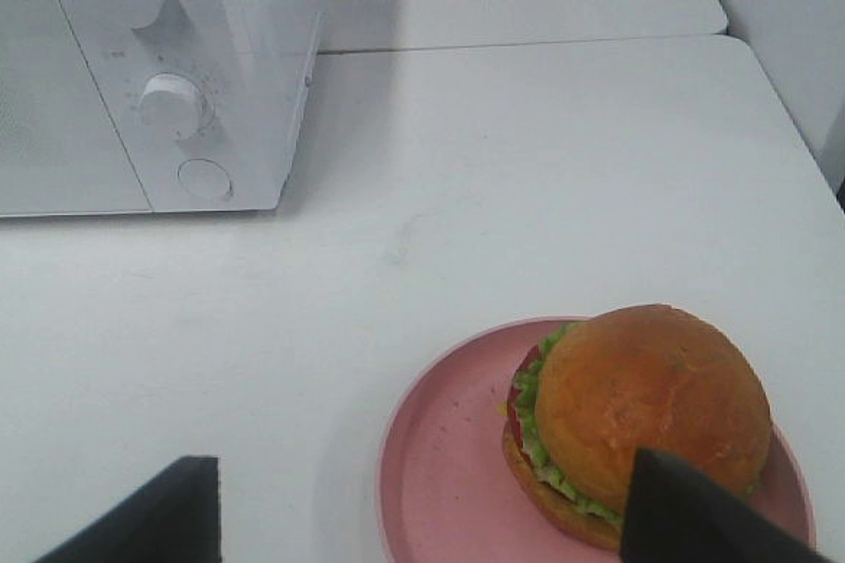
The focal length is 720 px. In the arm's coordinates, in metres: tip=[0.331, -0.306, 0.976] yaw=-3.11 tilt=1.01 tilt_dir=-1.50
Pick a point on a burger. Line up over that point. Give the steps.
Burger: at (639, 412)
Spot straight below the gripper: below the image
Gap right in the image ≈ 0.087 m
Gap up in the image ≈ 0.102 m
Image right, in the arm's axes = (cos(yaw), sin(yaw)) = (cos(-3.11), sin(-3.11)) = (-1.000, -0.032)
Image up, in the arm's axes = (-sin(yaw), cos(yaw)) = (0.032, -1.000)
Move = gap right * image right + gap up * image up = 0.087 * (-1.000, -0.032) + 0.102 * (0.032, -1.000) = (-0.084, -0.105) m
Target = tip + move = (0.331, -0.306) + (-0.084, -0.105) = (0.247, -0.411) m
Distance to move = sqrt((-0.084)^2 + (-0.105)^2) = 0.134 m
Already lined up (within 0.02 m)? 0.134 >= 0.02, so no
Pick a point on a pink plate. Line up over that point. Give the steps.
Pink plate: at (449, 520)
Spot straight below the gripper: below the image
Gap right in the image ≈ 0.008 m
Gap up in the image ≈ 0.096 m
Image right, in the arm's axes = (cos(yaw), sin(yaw)) = (cos(-3.11), sin(-3.11)) = (-1.000, -0.032)
Image up, in the arm's axes = (-sin(yaw), cos(yaw)) = (0.032, -1.000)
Move = gap right * image right + gap up * image up = 0.008 * (-1.000, -0.032) + 0.096 * (0.032, -1.000) = (-0.005, -0.096) m
Target = tip + move = (0.331, -0.306) + (-0.005, -0.096) = (0.326, -0.402) m
Distance to move = sqrt((-0.005)^2 + (-0.096)^2) = 0.096 m
Already lined up (within 0.02 m)? 0.096 >= 0.02, so no
